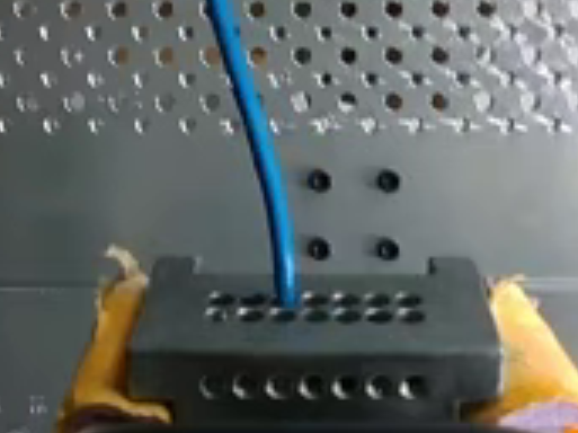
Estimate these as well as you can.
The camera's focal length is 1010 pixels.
Q: how far away is point 130,113 from the camera in this shot
In centimeters, please.
A: Approximately 44.3 centimetres
Q: please estimate depth for point 255,194
In centimeters, please.
A: Approximately 44.8 centimetres
Q: How far does point 248,174 lie from the point of view of this shot in centimeters?
A: Approximately 44.7 centimetres
Q: Judge whether point 366,113 lies more than 68 centimetres away from the camera.
A: No
Q: Can you tell how far point 528,248 is from the camera in centimeters?
A: Approximately 45.0 centimetres
Q: what is distance of point 86,140 to the camera
In centimeters, please.
A: Approximately 44.5 centimetres
Q: point 82,143 further than 80 centimetres from cam
A: No
